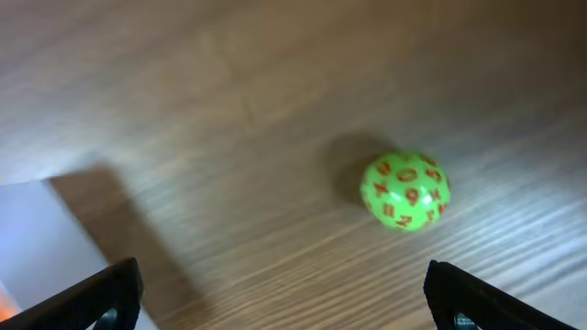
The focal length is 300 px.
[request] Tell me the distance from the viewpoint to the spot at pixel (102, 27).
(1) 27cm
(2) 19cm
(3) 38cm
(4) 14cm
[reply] 1
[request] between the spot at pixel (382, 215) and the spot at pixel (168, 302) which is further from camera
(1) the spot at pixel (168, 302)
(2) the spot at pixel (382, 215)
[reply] 1
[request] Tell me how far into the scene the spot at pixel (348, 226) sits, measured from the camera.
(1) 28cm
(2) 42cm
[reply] 1
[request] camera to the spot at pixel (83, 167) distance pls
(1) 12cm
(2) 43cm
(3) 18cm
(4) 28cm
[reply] 4
